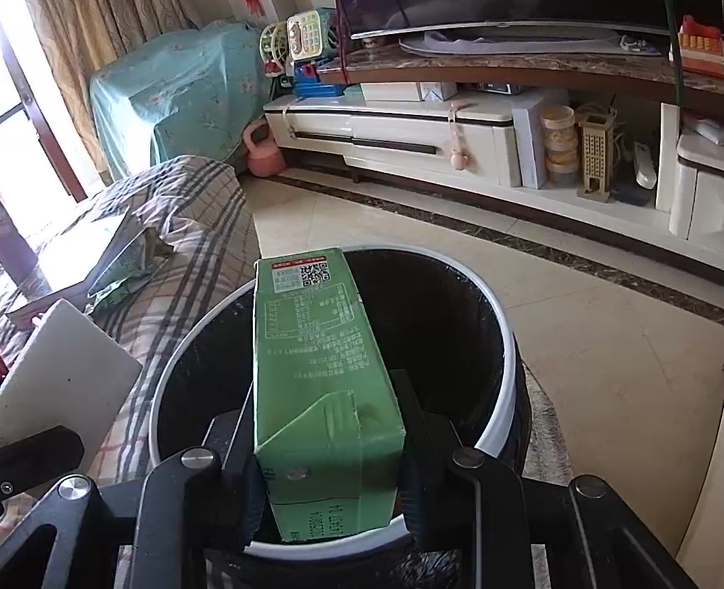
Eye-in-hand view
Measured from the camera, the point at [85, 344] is 14 centimeters away.
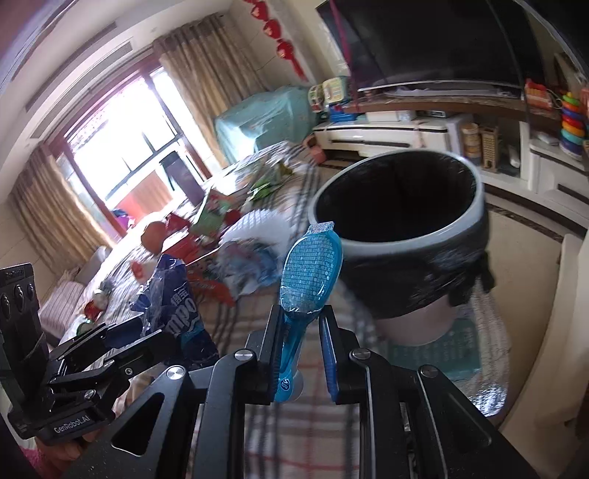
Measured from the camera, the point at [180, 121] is 205 centimeters away.
